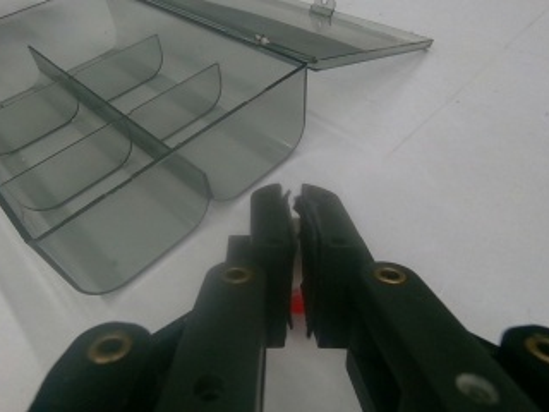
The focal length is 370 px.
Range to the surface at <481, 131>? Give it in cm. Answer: 18.9 centimetres or so.
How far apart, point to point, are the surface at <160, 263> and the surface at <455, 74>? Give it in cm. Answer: Roughly 19.7 centimetres.
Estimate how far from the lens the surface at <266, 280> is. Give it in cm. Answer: 7.2 centimetres.
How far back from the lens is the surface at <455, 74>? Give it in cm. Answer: 22.3 centimetres, roughly.
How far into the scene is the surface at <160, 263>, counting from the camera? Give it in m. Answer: Estimated at 0.147 metres.
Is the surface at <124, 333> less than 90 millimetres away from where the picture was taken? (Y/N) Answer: Y.
